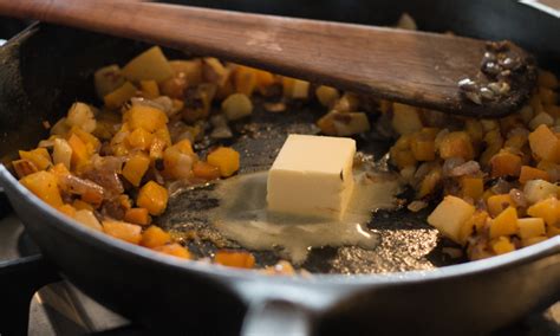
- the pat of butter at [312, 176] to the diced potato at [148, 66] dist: 0.134 metres.
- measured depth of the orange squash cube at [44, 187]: 0.497 metres.
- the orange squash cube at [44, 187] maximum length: 0.017 metres.
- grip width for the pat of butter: 0.039 metres.
